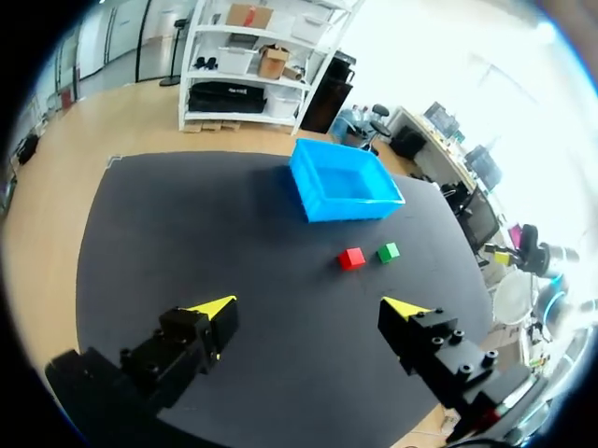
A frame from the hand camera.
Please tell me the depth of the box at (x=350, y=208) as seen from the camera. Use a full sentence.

The distance between the lens and the box at (x=350, y=208) is 357 millimetres.

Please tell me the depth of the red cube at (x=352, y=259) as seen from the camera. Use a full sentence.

The distance between the lens and the red cube at (x=352, y=259) is 319 millimetres.

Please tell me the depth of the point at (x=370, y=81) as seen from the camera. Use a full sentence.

The distance between the lens and the point at (x=370, y=81) is 1790 millimetres.

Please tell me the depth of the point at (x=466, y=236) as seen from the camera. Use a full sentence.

The distance between the lens and the point at (x=466, y=236) is 1244 millimetres.

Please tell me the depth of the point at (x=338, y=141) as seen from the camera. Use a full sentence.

The distance between the lens and the point at (x=338, y=141) is 2104 millimetres.

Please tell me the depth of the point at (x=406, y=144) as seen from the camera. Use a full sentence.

The distance between the lens and the point at (x=406, y=144) is 2495 millimetres.

